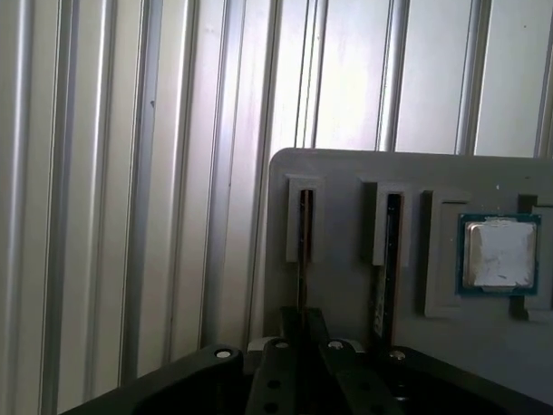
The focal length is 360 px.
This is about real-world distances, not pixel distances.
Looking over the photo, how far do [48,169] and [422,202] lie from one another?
0.18 meters

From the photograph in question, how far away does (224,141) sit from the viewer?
0.562ft

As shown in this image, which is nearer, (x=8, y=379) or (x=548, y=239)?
(x=548, y=239)

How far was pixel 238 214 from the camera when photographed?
6.80 inches

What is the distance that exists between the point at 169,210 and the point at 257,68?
8.0 centimetres

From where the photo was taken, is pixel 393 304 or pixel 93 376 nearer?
pixel 393 304

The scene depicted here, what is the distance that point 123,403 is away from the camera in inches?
3.07

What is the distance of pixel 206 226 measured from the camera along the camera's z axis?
173 mm

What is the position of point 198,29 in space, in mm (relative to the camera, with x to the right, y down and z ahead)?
(-37, -85, 170)

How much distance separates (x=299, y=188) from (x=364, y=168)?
0.102ft

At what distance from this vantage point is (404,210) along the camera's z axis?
145 mm

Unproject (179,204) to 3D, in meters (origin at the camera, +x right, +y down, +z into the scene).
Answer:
(-0.047, -0.001, 0.173)

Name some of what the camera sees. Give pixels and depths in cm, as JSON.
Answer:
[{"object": "CPU chip", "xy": [499, 252], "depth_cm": 15.5}, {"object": "holder", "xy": [347, 168], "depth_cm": 16.5}, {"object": "ram", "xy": [302, 226], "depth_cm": 16.6}]

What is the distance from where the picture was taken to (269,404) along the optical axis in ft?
0.27

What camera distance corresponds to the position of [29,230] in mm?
174

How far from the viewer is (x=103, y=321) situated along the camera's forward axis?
0.18 meters

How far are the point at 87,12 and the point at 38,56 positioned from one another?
3.2 centimetres
